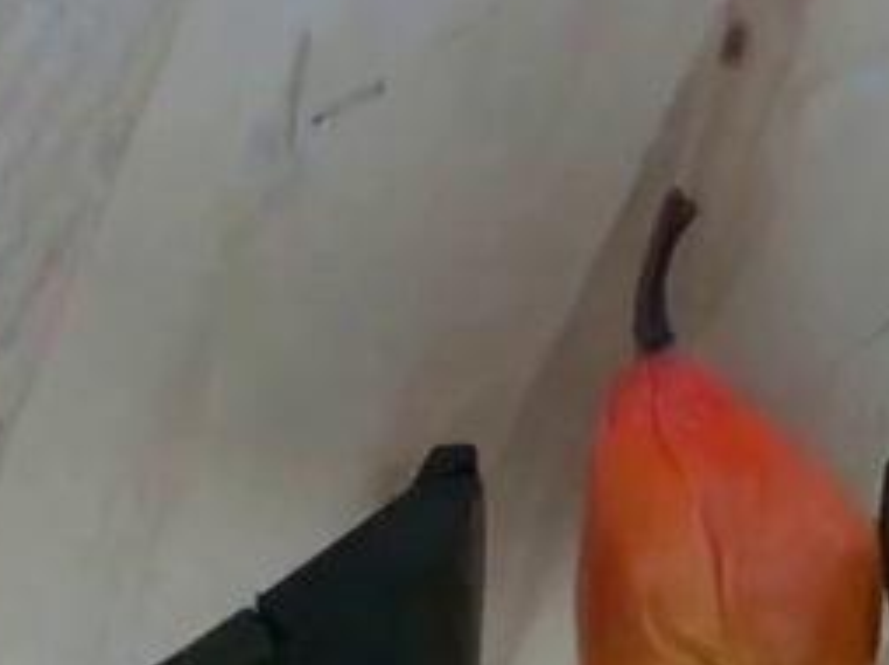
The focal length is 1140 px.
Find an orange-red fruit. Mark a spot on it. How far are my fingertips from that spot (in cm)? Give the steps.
Where the fingertips would meet: pixel (678, 500), depth ≈ 11.0 cm
Orange-red fruit: pixel (729, 575), depth ≈ 10.2 cm
Ahead = object depth − fingertip depth = 10.2 − 11.0 = -0.8 cm
Right of the fingertips ≈ 0.4 cm
Down from the fingertips ≈ 0.6 cm
Straight-line distance = √(ahead² + right² + down²) = √((-0.8)² + 0.4² + 0.6²) = 1.1 cm
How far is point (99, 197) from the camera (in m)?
0.11
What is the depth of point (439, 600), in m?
0.08
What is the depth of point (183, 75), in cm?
10.9
